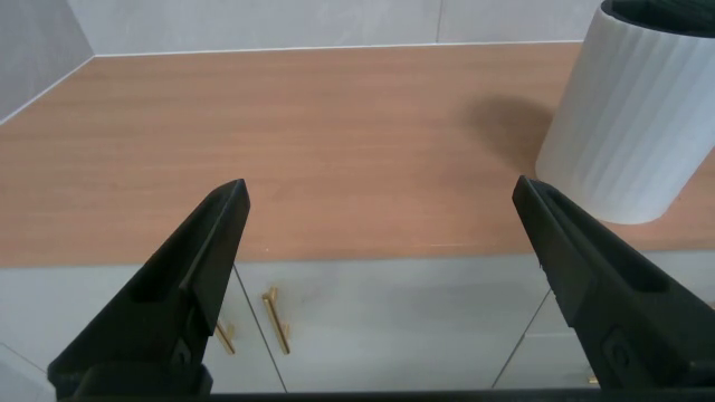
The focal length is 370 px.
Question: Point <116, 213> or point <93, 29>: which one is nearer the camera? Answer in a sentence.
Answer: Of point <116, 213> and point <93, 29>, the camera is closer to point <116, 213>.

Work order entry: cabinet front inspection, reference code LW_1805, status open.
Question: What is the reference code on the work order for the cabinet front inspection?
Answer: LW_1805

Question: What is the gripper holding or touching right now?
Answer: Nothing; it is open and empty.

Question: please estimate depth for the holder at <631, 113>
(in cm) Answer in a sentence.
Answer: Seen from the camera, the holder at <631, 113> lies at a depth of 33.8 centimetres.

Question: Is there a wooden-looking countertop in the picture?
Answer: Yes, there is.

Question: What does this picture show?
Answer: Two black gripper fingers are in front of a brown wood-look counter with pale cabinet fronts below it and a white ribbed container standing at the right.

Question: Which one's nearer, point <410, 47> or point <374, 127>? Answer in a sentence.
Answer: From the camera's viewpoint, the closer of point <410, 47> and point <374, 127> is point <374, 127>.

